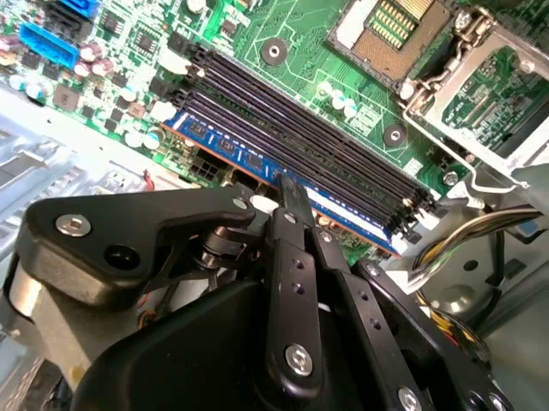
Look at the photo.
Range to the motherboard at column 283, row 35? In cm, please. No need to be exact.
15 cm

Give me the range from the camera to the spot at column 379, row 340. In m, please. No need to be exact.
0.08 m

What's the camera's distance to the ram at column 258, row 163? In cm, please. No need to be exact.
16 cm

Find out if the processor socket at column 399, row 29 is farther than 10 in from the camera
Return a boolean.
False

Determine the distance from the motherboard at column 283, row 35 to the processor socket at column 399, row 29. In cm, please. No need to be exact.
5 cm

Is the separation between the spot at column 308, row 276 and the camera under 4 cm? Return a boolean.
False

